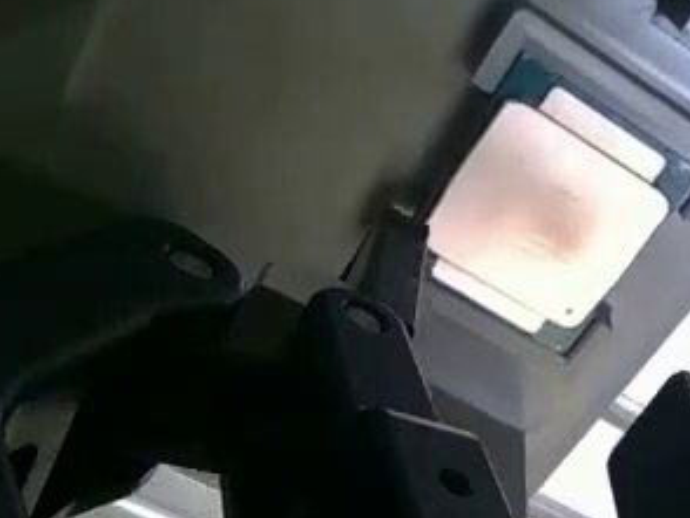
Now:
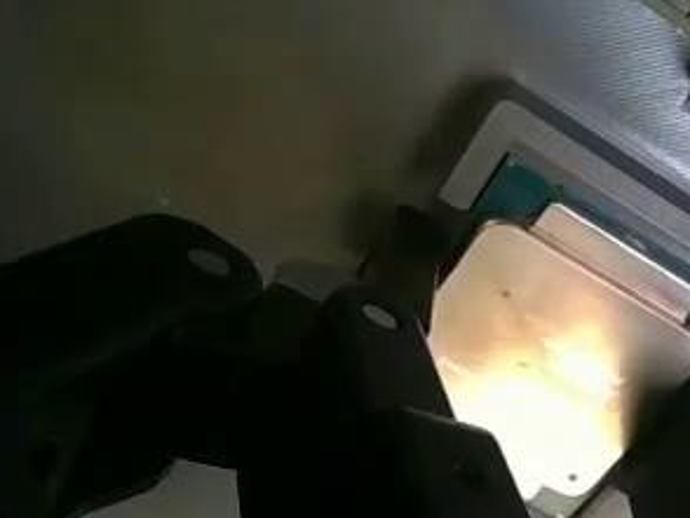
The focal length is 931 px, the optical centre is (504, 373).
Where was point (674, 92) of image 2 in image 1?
[644, 9]
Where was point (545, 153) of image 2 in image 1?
[550, 50]
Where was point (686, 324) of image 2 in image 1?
[655, 184]
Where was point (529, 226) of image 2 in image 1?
[537, 105]
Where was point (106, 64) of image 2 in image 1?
out of view
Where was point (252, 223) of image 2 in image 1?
[328, 108]
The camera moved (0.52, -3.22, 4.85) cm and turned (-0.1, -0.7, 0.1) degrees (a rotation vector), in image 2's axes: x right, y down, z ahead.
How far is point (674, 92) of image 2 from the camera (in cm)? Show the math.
Match in image 1: (644, 9)
Lens distortion: small
With the camera's turn undone = (644, 9) rotated by (0.1, 0.7, -0.1) degrees = (655, 6)
Disparity in y = 6 - 92 = -86 px
Pixels from centre = 6 - 373 = -367 px
Depth = (focal length × move down - pixels from centre × move ahead) / disparity = (931 × (-3.22) - (-367) × 4.85) / (-86) = (-2997.82 - (-1779.95)) / (-86) = -1217.87 / (-86) = 14.2 cm
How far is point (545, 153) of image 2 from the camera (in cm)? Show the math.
Match in image 1: (550, 50)
Lens distortion: small
With the camera's turn undone = (550, 50) rotated by (0.1, 0.7, -0.1) degrees = (561, 48)
Disparity in y = 48 - 153 = -105 px
Pixels from centre = 48 - 373 = -325 px
Depth = (focal length × move down - pixels from centre × move ahead) / disparity = (931 × (-3.22) - (-325) × 4.85) / (-105) = (-2997.82 - (-1576.25)) / (-105) = -1421.57 / (-105) = 13.5 cm
